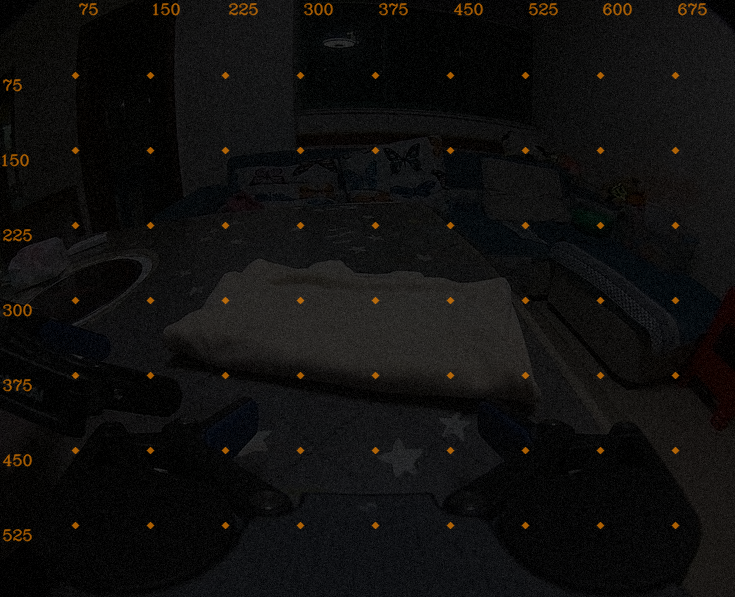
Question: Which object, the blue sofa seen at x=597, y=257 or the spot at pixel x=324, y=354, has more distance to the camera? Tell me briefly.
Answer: I think the blue sofa seen at x=597, y=257.

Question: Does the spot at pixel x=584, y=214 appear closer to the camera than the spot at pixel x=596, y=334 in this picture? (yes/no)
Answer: No.

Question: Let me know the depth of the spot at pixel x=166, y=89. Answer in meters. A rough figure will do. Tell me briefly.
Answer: That's 1.6 m.

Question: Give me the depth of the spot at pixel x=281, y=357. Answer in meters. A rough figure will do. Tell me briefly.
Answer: I'd estimate 0.2 m.

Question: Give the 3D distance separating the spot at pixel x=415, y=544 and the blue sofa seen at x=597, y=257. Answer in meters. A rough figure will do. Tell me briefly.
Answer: I get 1.7 m.

